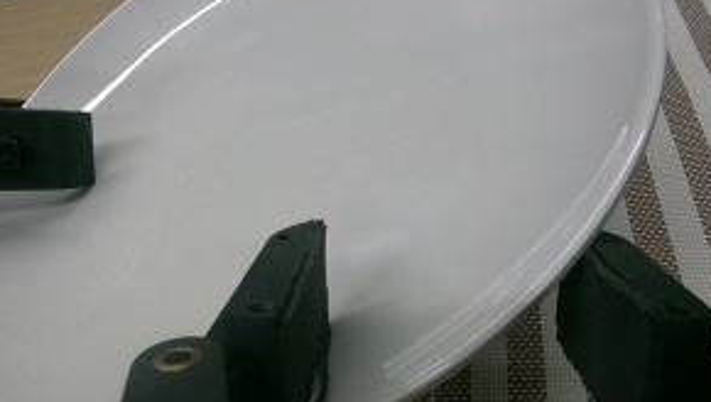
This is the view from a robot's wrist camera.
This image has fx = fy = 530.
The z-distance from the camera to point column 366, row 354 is 8.4 cm.
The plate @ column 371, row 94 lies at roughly 14.7 cm from the camera.
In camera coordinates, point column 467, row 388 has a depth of 16.2 cm.
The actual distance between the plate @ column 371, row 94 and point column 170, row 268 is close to 6.8 cm.
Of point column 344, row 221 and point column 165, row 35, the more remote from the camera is point column 165, row 35.
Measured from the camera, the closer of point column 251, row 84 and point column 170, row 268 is point column 170, row 268.
